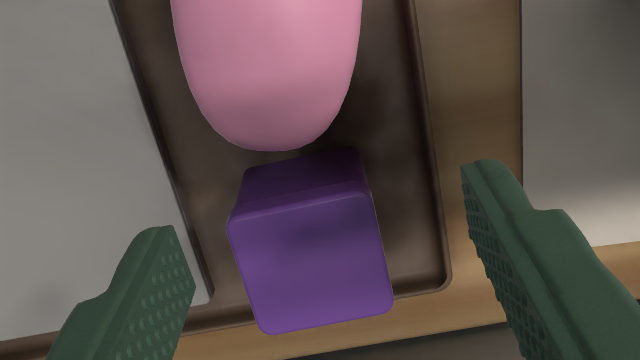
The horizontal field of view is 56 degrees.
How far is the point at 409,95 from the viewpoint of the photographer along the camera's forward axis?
0.771ft

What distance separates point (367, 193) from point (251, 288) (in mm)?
55

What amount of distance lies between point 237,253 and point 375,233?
0.05m

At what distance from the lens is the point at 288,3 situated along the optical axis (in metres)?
0.17

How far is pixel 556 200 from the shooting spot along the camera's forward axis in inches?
10.06

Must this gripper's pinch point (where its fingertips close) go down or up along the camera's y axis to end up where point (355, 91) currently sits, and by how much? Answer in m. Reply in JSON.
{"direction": "up", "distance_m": 0.047}

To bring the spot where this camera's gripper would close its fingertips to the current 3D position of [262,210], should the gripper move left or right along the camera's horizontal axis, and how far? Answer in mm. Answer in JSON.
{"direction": "left", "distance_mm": 20}

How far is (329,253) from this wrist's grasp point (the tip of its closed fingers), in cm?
5.9

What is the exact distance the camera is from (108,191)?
0.784ft

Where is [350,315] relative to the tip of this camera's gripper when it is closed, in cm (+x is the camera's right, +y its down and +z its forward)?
(1.1, 3.8, 6.8)

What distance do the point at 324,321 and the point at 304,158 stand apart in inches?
2.54

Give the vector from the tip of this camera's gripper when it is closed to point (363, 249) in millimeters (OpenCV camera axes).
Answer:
(15, 12, 57)

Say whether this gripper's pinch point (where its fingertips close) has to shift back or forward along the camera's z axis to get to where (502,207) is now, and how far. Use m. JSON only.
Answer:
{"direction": "back", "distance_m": 0.031}

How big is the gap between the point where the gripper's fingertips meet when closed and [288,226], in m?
0.05

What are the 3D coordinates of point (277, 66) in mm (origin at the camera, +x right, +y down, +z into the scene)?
(-13, -34, 181)

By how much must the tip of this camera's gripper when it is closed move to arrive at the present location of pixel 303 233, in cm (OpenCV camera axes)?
(-0.6, 0.6, 5.4)

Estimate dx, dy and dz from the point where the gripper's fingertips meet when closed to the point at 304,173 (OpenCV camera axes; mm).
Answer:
(-6, -15, 75)

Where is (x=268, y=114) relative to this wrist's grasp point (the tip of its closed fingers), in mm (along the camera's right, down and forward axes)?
(-17, -33, 39)

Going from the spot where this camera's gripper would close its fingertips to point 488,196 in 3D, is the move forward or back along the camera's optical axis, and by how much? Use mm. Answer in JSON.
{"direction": "back", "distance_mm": 25}

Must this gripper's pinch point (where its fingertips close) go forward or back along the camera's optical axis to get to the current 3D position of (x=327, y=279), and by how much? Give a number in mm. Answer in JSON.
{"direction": "forward", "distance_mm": 62}
